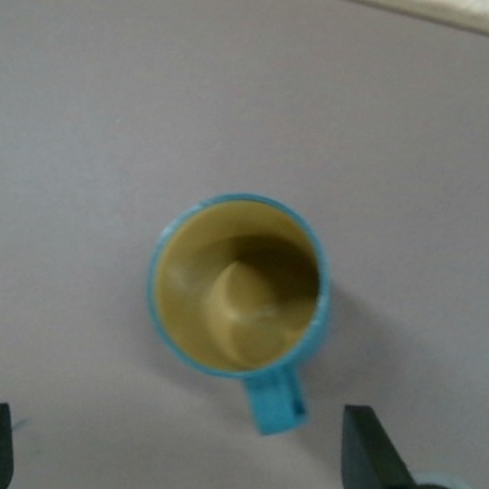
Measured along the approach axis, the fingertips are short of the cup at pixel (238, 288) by 18.3 cm.
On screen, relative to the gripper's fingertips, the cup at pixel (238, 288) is higher.
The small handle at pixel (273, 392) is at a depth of 24.3 cm.
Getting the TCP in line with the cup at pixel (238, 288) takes 2.6 cm right and 0.8 cm up.
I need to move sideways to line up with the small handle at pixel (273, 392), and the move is 3.7 cm right.
